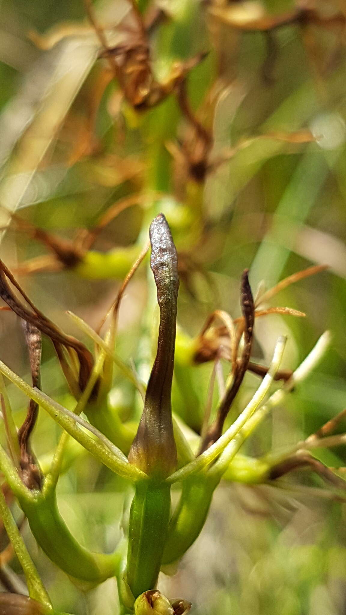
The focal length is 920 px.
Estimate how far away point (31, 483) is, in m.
0.06
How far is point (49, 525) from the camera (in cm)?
5.8
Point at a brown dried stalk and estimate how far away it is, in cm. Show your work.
Pixel: (239, 367)
Endpoints: (204, 450), (247, 269)
Apparent size = sqrt((247 - 204)^2 + (450 - 269)^2) = 186 px
Physical size ≈ 1.3 cm
Distance = focal length * physical size / apparent size = 920 * 1.3 / 186 = 6.4 cm
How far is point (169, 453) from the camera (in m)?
0.06
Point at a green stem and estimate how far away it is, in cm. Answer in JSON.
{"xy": [147, 535], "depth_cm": 5.6}
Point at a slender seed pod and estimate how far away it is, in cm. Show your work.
Pixel: (160, 379)
Endpoints: (154, 475), (164, 217)
Apparent size = sqrt((164 - 154)^2 + (475 - 217)^2) = 258 px
Physical size ≈ 1.6 cm
Distance = focal length * physical size / apparent size = 920 * 1.6 / 258 = 5.7 cm
